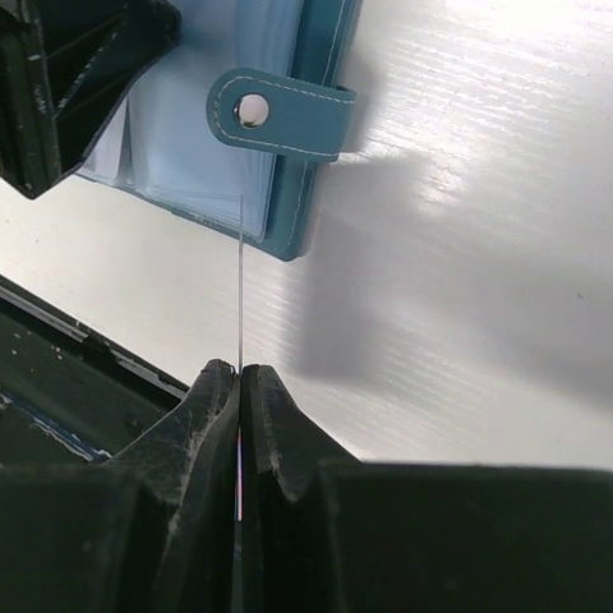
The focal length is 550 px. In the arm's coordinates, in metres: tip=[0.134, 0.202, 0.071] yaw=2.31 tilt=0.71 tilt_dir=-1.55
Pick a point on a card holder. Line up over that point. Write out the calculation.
Card holder: at (207, 162)
Spot straight below the gripper: (341, 292)
Offset right in the image ≈ -0.051 m
Offset up in the image ≈ 0.042 m
Image right, in the arm's axes = (cos(yaw), sin(yaw)) = (cos(2.31), sin(2.31)) = (-0.674, 0.739)
Image up, in the arm's axes = (-sin(yaw), cos(yaw)) = (-0.739, -0.674)
Move = offset right * image right + offset up * image up = -0.051 * (-0.674, 0.739) + 0.042 * (-0.739, -0.674) = (0.003, -0.066) m
New position = tip + move = (0.134, 0.202) + (0.003, -0.066) = (0.137, 0.136) m
Distance to move = sqrt(0.003^2 + (-0.066)^2) = 0.066 m
Already lined up (within 0.02 m)? 0.066 >= 0.02, so no
